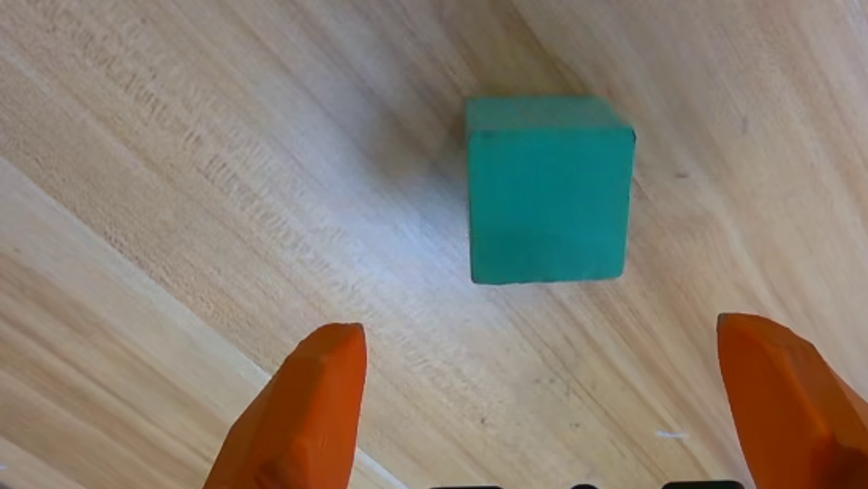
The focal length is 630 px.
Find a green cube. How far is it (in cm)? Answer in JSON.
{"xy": [549, 185], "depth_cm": 15.2}
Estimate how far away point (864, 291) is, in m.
0.22
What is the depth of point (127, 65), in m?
0.17
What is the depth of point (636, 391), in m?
0.23
